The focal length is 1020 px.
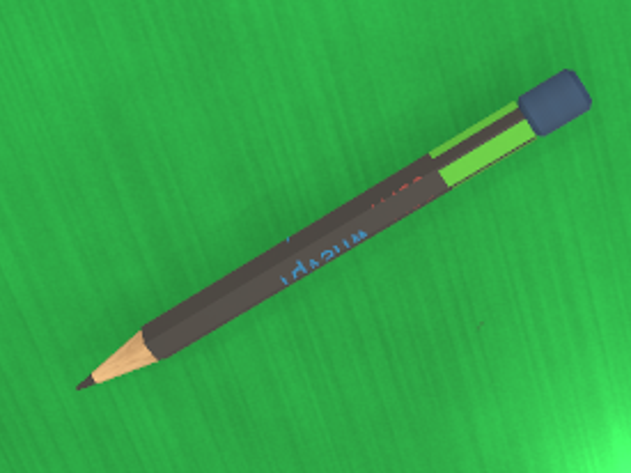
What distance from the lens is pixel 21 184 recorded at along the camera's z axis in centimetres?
18.2

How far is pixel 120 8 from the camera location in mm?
169

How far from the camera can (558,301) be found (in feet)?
0.62

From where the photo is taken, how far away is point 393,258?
187 mm

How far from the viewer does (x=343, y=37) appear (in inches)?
6.73

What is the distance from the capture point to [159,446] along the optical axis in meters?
0.20

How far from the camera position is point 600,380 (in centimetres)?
19.7

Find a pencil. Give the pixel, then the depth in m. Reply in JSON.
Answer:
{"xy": [354, 223], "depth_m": 0.176}
